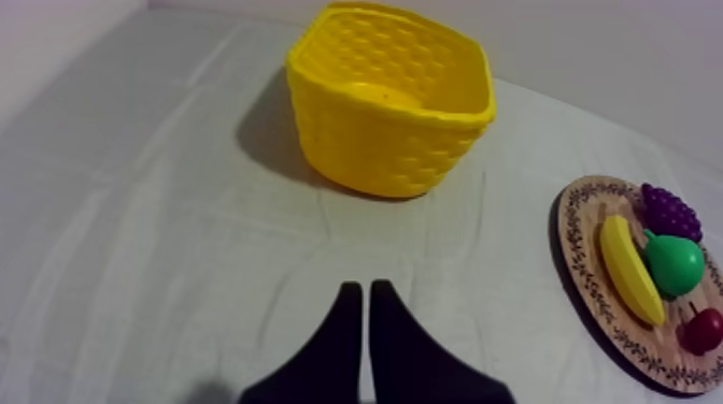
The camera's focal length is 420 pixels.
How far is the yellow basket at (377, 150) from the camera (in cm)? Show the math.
Real span ~ 17.6 cm
Edge pixels: (286, 59), (475, 141)
Span in the image = sqrt((475 - 286)**2 + (141 - 59)**2) = 206 px
Depth = focal length * real span / span in the image = 420 * 17.6 / 206 = 35.9 cm
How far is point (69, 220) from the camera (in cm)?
29.7
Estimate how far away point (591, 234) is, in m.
0.431
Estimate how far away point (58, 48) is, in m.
0.441
